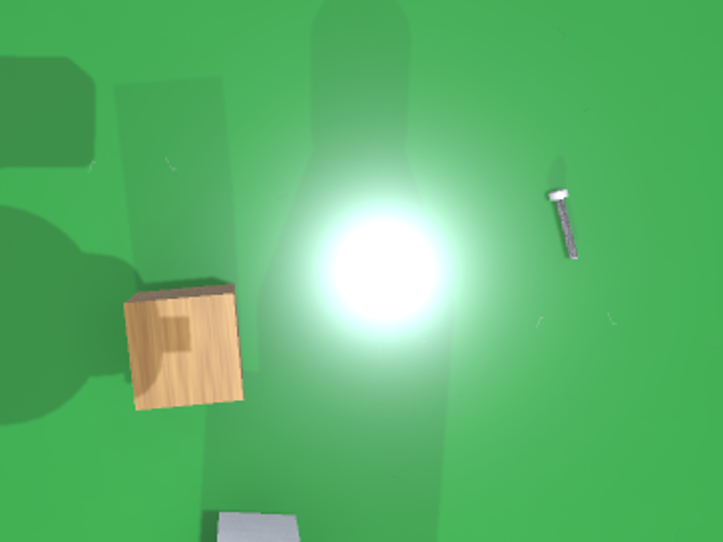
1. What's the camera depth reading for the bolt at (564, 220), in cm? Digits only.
34.5
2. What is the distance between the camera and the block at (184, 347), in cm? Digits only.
29.0
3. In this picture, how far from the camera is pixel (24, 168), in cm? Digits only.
31.6
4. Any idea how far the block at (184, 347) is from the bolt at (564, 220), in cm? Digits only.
16.8
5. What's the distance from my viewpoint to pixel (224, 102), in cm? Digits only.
32.6
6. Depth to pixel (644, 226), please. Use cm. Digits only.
35.7
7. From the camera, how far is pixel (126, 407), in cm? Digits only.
32.9
